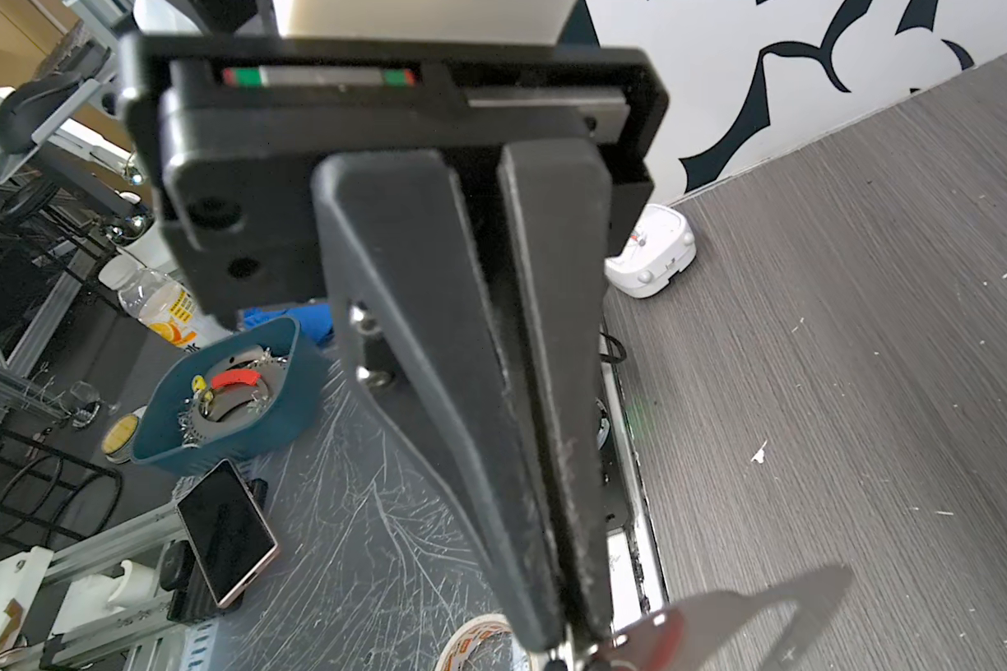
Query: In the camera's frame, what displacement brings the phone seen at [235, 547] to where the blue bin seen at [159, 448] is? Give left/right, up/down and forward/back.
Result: Left by 169 mm / up by 82 mm / forward by 119 mm.
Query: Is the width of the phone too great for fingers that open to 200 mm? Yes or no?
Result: No.
